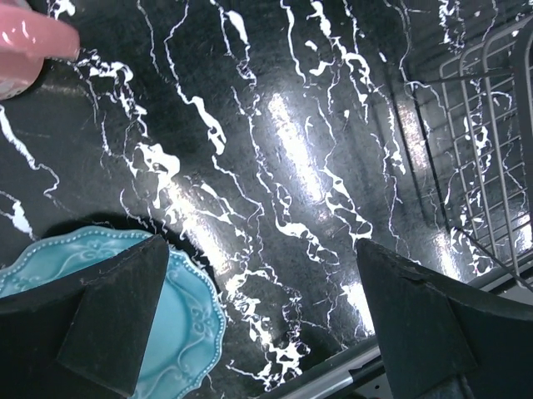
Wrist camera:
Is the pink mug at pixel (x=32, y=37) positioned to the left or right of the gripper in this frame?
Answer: Looks like left.
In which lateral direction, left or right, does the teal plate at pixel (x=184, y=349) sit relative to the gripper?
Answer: Left.
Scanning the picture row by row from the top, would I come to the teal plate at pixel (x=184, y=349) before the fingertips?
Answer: No.
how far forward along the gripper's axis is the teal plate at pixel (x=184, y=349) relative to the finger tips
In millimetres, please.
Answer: That'd be 15 millimetres.
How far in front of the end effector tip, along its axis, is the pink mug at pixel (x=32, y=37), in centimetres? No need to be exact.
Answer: About 7 centimetres, forward only.
